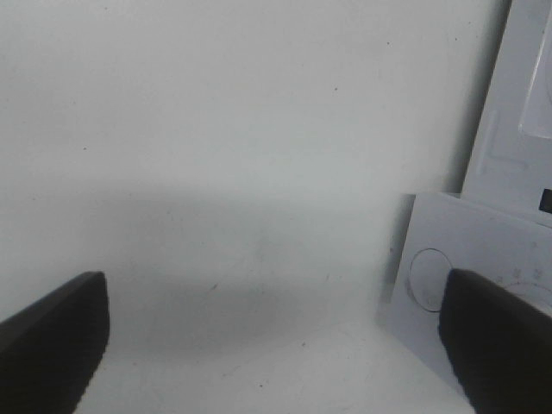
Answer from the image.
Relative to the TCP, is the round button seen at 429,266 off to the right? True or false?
True.
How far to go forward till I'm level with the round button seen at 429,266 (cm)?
11.6
